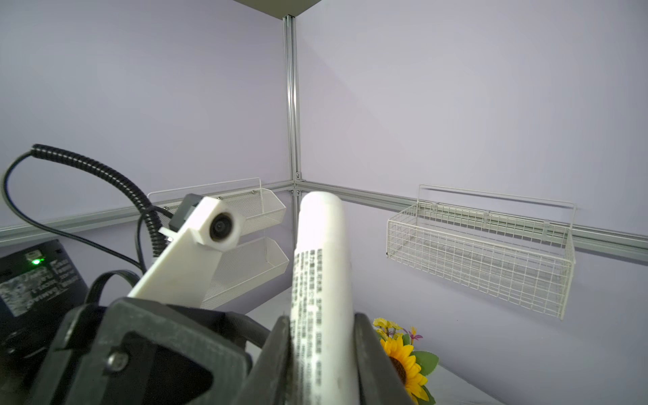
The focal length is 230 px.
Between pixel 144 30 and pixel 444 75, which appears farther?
pixel 144 30

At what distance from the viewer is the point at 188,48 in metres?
0.605

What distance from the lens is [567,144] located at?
38.1cm

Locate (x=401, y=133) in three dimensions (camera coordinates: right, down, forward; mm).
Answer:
(208, -153, 584)

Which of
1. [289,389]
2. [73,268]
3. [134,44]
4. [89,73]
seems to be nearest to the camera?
[289,389]

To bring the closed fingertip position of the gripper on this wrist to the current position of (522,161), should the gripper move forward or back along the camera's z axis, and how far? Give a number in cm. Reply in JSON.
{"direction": "forward", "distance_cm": 32.9}

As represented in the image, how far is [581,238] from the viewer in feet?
1.254

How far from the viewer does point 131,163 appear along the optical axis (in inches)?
21.86

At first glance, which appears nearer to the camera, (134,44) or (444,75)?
(444,75)

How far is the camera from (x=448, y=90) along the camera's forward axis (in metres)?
0.492

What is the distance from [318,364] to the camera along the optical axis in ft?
0.217

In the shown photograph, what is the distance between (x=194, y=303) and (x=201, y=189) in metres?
0.578

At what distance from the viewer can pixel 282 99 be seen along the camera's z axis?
826 millimetres

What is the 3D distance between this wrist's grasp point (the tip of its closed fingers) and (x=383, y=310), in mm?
718

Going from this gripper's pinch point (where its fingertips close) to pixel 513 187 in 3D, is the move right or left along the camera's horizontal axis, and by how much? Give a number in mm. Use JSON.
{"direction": "right", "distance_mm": 374}

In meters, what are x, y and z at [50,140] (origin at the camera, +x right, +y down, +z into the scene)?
(-0.549, -0.109, 0.462)

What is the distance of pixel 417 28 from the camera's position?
51.6 centimetres

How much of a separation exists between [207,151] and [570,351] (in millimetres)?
935

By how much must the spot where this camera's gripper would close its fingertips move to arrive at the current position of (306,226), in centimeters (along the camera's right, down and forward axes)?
(-0.6, -3.9, 0.4)

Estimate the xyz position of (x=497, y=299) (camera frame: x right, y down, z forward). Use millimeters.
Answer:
(392, 210, 502)

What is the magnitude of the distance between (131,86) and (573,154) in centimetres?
89.9

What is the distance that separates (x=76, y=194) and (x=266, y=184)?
1.554 ft

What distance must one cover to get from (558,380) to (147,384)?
70.2cm

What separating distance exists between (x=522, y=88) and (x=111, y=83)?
84.3cm

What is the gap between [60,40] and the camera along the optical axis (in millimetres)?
453

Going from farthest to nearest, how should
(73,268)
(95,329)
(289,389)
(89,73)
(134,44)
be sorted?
(134,44)
(89,73)
(73,268)
(95,329)
(289,389)
